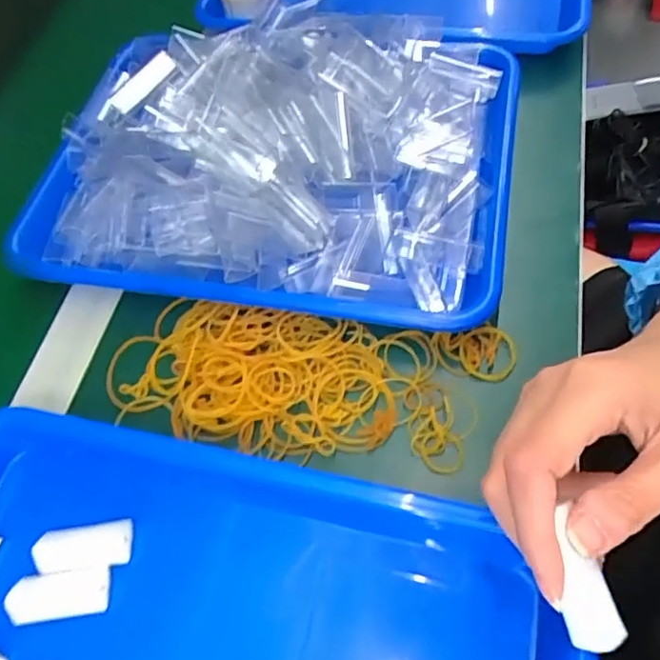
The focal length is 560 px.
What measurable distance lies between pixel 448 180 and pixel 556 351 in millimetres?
131

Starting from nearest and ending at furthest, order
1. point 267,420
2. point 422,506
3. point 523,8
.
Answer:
point 422,506 → point 267,420 → point 523,8

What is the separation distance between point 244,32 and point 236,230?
168 mm

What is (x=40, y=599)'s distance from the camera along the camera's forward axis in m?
0.283

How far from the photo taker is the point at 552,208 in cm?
37.9

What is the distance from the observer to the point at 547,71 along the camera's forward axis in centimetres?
43.6

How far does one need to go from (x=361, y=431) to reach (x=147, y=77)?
0.304 metres

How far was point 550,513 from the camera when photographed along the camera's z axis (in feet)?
0.630

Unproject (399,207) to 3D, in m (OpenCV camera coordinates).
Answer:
(0.046, -0.080, 0.362)

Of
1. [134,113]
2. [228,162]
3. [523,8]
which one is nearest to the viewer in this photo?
[228,162]

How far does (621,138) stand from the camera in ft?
2.248

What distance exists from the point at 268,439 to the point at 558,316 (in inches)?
7.72

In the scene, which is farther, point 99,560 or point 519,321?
point 519,321

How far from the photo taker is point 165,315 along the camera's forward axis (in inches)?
14.60

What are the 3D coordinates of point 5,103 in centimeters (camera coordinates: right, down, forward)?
(-111.1, -77.7, 191.0)

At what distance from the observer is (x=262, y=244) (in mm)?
350

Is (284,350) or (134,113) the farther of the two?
(134,113)

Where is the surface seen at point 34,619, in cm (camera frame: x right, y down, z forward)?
(-14.4, 14.1, 28.0)

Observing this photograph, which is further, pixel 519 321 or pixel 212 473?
pixel 519 321

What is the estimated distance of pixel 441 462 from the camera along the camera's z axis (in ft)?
1.055

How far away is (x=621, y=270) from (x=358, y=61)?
271 millimetres

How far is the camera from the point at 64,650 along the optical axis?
0.275 metres

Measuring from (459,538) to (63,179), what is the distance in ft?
1.147
